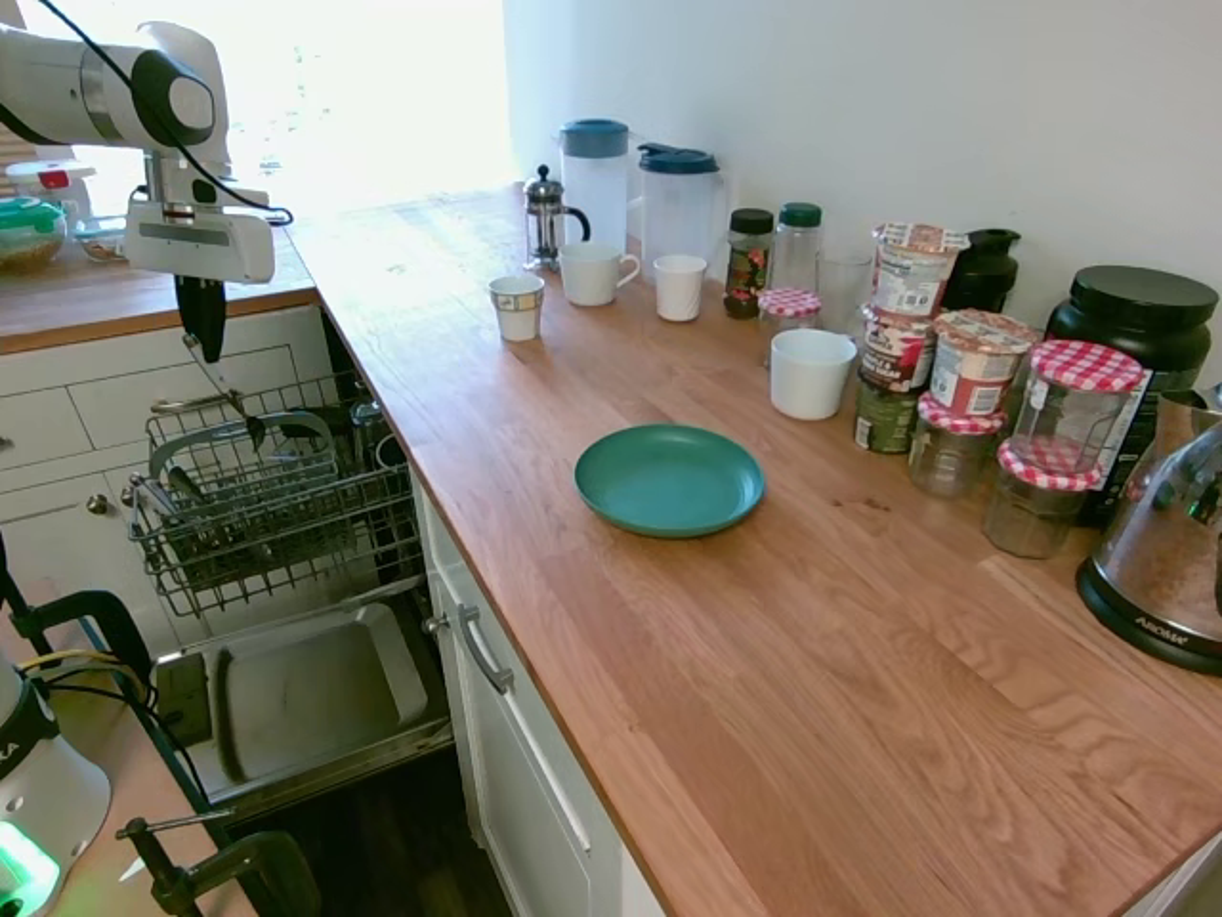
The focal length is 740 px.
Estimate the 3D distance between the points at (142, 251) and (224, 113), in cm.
19.1
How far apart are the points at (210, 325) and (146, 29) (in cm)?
30.2
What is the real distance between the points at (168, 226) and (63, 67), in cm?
18.7
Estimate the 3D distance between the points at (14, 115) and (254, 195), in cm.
20.9
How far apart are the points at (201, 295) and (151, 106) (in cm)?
21.6
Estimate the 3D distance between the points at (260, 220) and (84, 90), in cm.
18.4
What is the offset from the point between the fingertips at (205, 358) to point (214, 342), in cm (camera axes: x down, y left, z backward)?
-1.7, -1.6, 0.9
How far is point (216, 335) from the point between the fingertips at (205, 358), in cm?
3.4
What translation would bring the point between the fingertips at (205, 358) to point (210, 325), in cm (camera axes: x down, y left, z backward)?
-3.5, -1.9, 2.2
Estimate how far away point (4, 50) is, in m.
0.664
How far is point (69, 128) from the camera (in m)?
0.707
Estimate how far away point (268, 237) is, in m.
0.825
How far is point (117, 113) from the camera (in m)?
0.691
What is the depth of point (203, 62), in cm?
77.6
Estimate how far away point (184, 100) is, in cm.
72.3
